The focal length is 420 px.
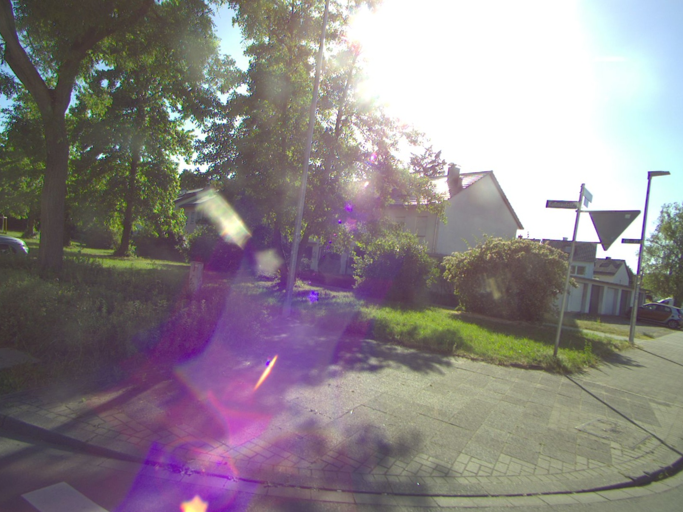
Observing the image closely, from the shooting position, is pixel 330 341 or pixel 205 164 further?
pixel 205 164

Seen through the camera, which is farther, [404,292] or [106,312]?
[404,292]

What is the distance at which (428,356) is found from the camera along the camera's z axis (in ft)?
25.2

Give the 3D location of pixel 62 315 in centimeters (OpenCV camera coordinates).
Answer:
(-357, 72, 516)

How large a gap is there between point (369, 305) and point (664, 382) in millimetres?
7763

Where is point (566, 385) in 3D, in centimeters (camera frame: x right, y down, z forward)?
(365, 202, 702)

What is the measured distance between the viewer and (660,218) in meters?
42.6

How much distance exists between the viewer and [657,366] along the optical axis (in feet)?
34.6

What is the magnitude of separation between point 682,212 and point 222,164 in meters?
45.1

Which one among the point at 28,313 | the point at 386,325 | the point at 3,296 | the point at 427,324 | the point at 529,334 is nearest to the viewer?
the point at 28,313

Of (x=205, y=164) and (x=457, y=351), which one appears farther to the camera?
(x=205, y=164)

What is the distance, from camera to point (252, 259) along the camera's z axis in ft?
80.3

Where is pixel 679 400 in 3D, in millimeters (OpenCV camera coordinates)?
(5652, 2338, 7348)

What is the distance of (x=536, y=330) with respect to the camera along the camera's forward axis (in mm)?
13480

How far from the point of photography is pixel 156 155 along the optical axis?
26428 mm

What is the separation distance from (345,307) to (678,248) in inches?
1740

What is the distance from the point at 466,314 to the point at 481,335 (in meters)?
5.77

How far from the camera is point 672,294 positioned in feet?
142

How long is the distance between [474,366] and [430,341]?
134 cm

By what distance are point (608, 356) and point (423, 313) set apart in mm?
4961

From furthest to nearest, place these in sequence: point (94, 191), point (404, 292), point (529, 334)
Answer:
point (94, 191) > point (404, 292) > point (529, 334)

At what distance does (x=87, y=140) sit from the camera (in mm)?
23470

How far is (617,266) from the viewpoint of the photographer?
3192 inches
